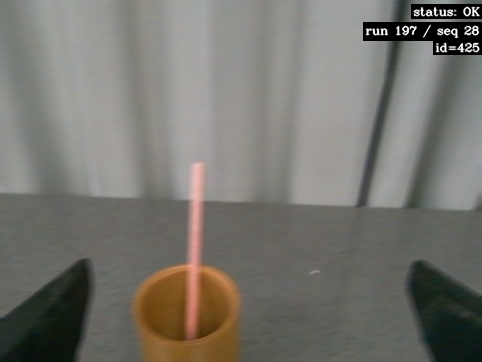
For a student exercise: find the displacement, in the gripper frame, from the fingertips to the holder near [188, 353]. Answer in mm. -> I'd say 24 millimeters left, 162 millimeters down and 93 millimeters forward.
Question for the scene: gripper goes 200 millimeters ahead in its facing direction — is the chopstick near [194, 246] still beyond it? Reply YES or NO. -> NO
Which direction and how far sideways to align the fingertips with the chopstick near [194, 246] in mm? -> 22 millimeters left, approximately.
